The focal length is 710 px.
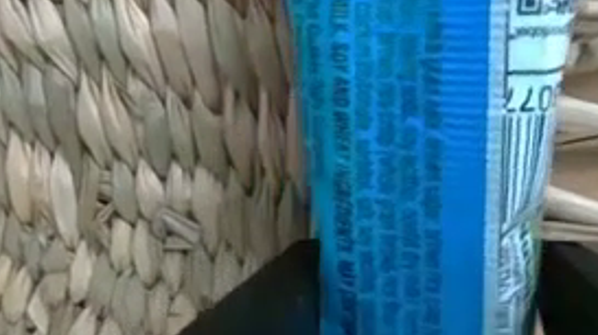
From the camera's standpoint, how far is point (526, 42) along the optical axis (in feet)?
0.24

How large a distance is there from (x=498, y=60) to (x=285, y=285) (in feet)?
0.12

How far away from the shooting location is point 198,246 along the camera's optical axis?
11.5cm

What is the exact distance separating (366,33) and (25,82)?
6.0cm

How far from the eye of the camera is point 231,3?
0.327 feet

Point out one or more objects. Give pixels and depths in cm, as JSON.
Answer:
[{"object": "bright blue bar", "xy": [408, 123], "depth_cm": 7.9}]

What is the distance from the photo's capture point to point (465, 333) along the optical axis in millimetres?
86

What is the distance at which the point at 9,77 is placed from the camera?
0.366 ft

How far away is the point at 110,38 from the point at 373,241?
50mm

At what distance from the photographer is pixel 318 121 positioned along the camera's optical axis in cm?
8.4

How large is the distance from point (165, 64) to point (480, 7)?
0.166 feet

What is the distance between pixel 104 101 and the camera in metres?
0.11

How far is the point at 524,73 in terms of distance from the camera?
0.243ft

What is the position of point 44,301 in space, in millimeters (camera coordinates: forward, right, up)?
(126, -43, -23)

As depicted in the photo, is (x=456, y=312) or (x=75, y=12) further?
(x=75, y=12)

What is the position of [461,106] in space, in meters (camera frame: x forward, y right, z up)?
(0.076, 0.018, 0.007)

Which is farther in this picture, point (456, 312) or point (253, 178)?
point (253, 178)

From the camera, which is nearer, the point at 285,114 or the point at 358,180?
the point at 358,180
